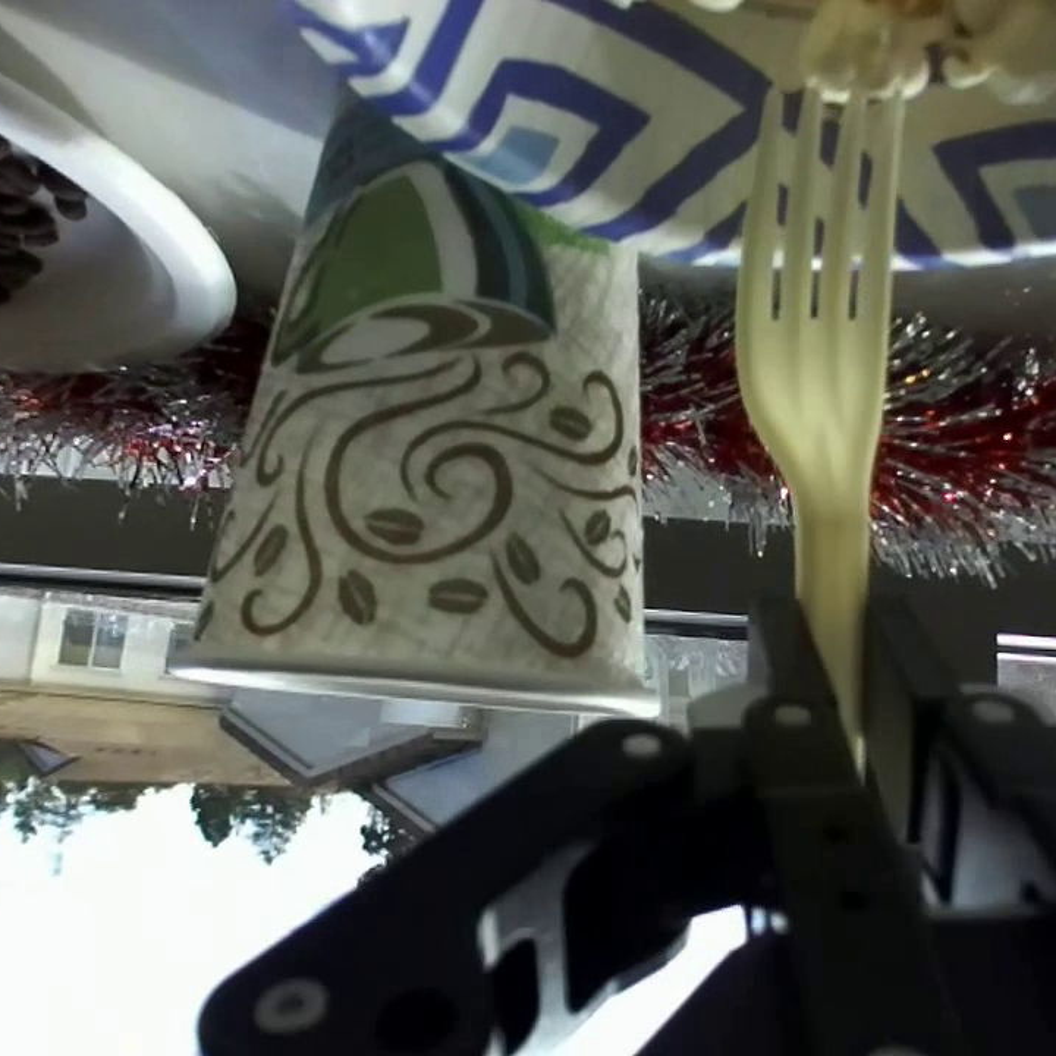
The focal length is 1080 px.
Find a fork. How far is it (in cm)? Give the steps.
Pixel: (807, 339)
Edge pixels: (752, 421), (881, 429)
Apparent size = √((881 - 752)² + (429 - 421)²) = 129 px
Actual size ≈ 2.0 cm
Distance = focal length × actual size / apparent size = 1080 × 2.0 / 129 = 16.7 cm
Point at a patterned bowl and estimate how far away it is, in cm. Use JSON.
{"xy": [580, 97], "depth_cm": 16.7}
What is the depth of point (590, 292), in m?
0.19
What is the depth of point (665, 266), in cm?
26.9
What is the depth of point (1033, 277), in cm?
26.6
